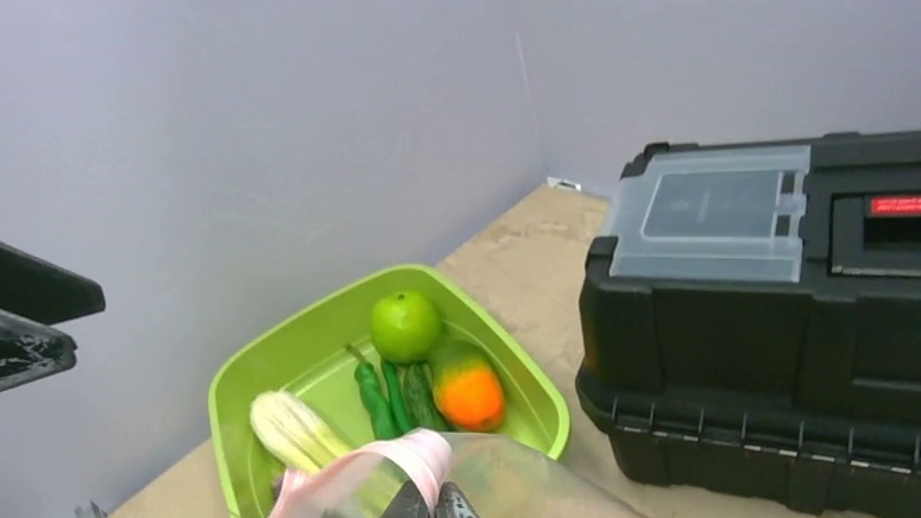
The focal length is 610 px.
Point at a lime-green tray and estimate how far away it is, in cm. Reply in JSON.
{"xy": [297, 359], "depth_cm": 70.1}
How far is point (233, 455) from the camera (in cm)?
58.4
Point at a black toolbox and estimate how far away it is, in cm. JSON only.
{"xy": [798, 377], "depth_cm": 34.3}
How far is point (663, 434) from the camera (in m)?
0.396
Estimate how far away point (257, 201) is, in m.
0.666
